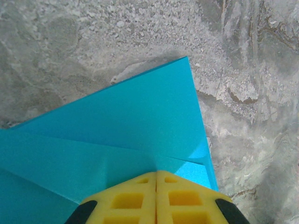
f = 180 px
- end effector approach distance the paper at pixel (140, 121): 0.006 m
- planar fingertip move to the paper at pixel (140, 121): Left 0.007 m, up 0.031 m
